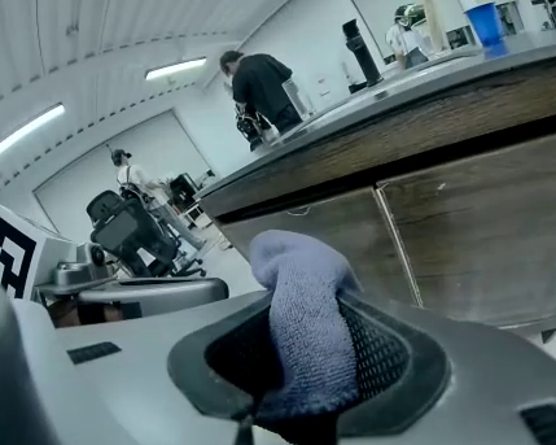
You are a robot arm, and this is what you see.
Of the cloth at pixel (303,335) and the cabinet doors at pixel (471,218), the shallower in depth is the cloth.
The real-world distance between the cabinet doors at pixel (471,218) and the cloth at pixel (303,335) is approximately 0.248 metres.
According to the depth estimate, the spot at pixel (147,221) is 1.595 metres from the camera.
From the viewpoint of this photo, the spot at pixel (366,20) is 1.957 metres away.
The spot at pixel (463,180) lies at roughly 0.154 metres from the camera.
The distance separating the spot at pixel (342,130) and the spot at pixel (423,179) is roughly 0.109 metres.
